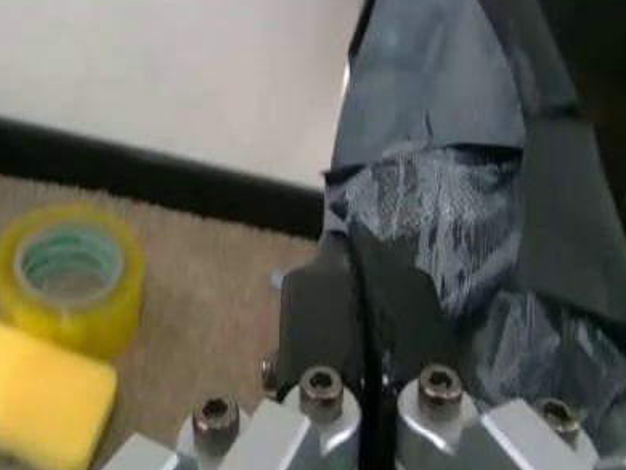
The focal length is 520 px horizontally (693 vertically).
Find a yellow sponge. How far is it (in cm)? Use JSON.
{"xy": [24, 398], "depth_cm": 37.3}
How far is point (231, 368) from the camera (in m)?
0.479
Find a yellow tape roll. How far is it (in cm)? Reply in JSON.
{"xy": [68, 265], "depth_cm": 47.6}
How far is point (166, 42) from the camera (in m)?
0.504
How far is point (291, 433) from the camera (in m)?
0.077
